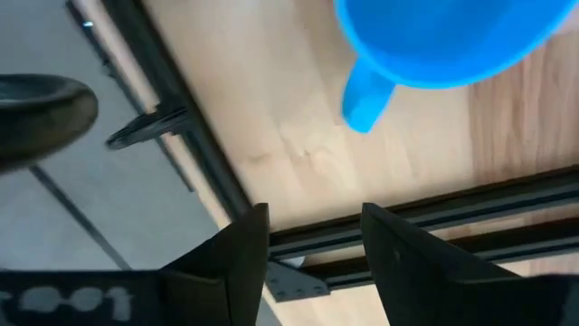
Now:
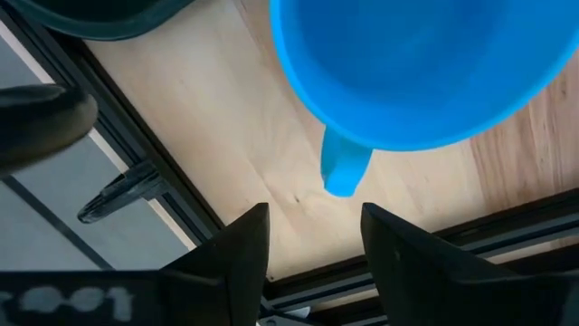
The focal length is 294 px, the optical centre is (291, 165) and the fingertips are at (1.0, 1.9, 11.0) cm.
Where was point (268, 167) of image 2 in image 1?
[285, 119]
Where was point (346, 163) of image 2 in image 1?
[367, 103]
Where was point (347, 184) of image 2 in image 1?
[366, 120]
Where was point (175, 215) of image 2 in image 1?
[195, 151]
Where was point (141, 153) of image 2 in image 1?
[174, 87]
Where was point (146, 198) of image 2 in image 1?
[172, 132]
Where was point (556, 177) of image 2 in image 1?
[538, 159]
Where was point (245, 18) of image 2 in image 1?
out of view
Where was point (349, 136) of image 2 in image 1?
[380, 70]
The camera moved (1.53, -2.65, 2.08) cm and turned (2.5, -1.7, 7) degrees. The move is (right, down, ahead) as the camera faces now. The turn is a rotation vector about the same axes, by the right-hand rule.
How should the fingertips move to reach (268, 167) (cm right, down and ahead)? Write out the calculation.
In image 1: (285, 119)
Lens distortion: small
With the camera's turn undone = (285, 119) rotated by (-2.5, 1.7, -7) degrees = (289, 133)
Disparity in y = 133 - 167 = -34 px
Pixels from centre = 133 - 165 = -32 px
Depth = (focal length * move down - pixels from centre * move ahead) / disparity = (294 * (-2.65) - (-32) * 2.08) / (-34) = (-779.1 - (-66.56)) / (-34) = -712.54 / (-34) = 21.0 cm
Right of the camera = (x - centre x) * depth / focal length = (268 - 291) * 21.0 / 294 = -1.6 cm
Down from the camera = (y - centre y) * depth / focal length = (167 - 165) * 21.0 / 294 = 0.1 cm
Offset = (right, down, depth) - fingertips = (-1.6, 0.1, 21.0) - (1.0, 1.9, 11.0) = (-2.6, -1.8, 10.0) cm
If I closed now, would that point be between the fingertips? no
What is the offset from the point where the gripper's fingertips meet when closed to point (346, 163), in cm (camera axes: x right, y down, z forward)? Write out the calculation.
In image 1: (367, 103)
Lens distortion: small
With the camera's turn undone = (367, 103) rotated by (-2.5, 1.7, -7) degrees = (368, 107)
Disparity in y = 107 - 163 = -56 px
Pixels from centre = 107 - 165 = -58 px
Depth = (focal length * move down - pixels from centre * move ahead) / disparity = (294 * (-2.65) - (-58) * 2.08) / (-56) = (-779.1 - (-120.64)) / (-56) = -658.46 / (-56) = 11.8 cm
Right of the camera = (x - centre x) * depth / focal length = (346 - 291) * 11.8 / 294 = 2.2 cm
Down from the camera = (y - centre y) * depth / focal length = (163 - 165) * 11.8 / 294 = -0.1 cm
Offset = (right, down, depth) - fingertips = (2.2, -0.1, 11.8) - (1.0, 1.9, 11.0) = (1.2, -2.0, 0.8) cm
If I closed now, would that point be between the fingertips? maybe
